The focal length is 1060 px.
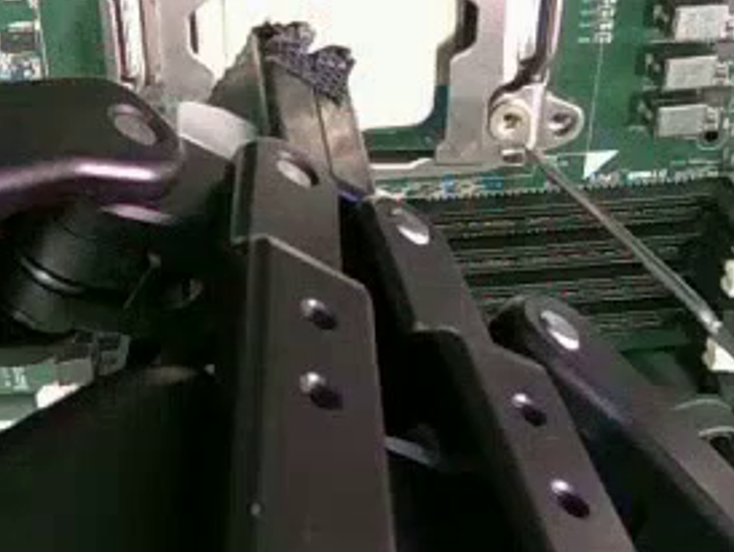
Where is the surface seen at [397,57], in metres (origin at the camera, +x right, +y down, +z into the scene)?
(0.006, -0.041, 0.201)

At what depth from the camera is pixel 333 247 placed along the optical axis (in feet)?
0.367

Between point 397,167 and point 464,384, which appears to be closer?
point 464,384

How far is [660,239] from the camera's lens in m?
0.242

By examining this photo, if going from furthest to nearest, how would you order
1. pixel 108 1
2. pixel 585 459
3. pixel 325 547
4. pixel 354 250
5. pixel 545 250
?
pixel 545 250 > pixel 108 1 > pixel 354 250 > pixel 585 459 > pixel 325 547

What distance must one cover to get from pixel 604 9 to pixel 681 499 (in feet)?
0.396

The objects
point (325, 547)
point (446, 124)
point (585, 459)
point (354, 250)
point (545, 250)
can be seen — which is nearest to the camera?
point (325, 547)

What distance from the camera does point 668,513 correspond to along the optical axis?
11.3 cm

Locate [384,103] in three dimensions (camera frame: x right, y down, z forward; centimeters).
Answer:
(0.3, -3.4, 20.7)

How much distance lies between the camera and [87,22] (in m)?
0.190

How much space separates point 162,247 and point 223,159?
2.1 cm

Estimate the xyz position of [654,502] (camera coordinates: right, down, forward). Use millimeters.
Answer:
(28, 22, 114)

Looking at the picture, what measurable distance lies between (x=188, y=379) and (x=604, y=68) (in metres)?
0.148

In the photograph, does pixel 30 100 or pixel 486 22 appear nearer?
pixel 30 100

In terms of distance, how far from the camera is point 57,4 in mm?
187

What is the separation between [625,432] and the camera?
116 mm

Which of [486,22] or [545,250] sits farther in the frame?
[545,250]

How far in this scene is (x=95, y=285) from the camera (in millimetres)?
108

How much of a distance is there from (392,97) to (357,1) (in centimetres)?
2.2

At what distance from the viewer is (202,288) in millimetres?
110

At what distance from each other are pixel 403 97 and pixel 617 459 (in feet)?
0.351

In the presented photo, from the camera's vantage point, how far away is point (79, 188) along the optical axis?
10.0 cm

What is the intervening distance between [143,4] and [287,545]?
137mm
